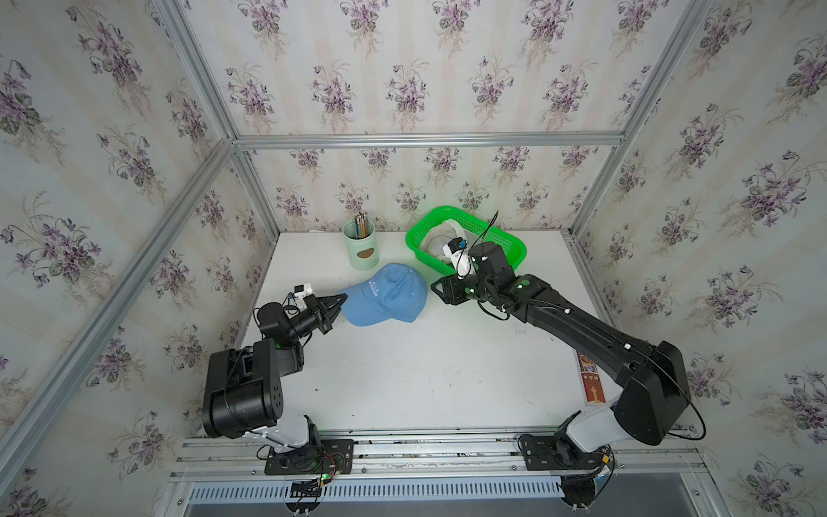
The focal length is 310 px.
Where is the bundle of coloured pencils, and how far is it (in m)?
(361, 219), 1.025 m
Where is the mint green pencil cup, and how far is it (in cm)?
(364, 253), 103.4 cm
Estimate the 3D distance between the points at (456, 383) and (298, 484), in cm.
44.2
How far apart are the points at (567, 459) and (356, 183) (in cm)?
98.1
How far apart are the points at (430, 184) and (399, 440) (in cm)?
79.1
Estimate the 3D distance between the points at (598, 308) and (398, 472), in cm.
79.0
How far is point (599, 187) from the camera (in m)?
1.09
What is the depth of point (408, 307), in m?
0.86
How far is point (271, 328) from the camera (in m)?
0.67
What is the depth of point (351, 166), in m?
1.07
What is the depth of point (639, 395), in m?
0.42
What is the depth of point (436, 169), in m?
1.08
